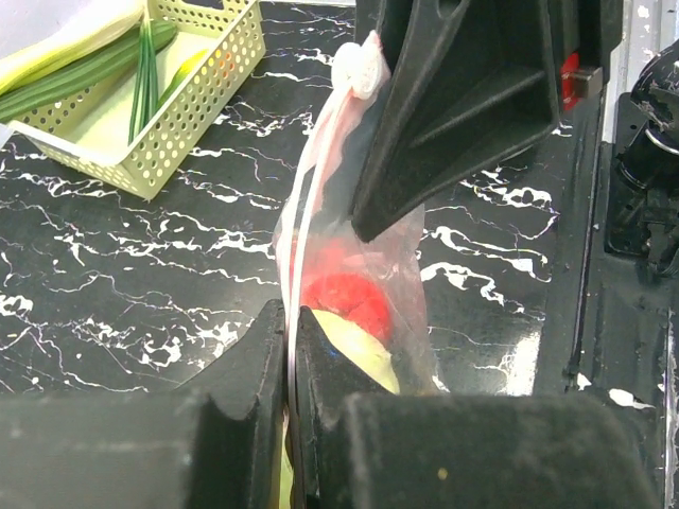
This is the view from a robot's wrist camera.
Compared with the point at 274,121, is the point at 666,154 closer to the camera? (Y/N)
Y.

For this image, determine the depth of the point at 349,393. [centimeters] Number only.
7.7

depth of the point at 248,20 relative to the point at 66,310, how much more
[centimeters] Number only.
9.6

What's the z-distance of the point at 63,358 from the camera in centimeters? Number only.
43.6

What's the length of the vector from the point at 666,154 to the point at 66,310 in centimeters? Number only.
58.7

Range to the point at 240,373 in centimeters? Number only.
8.6

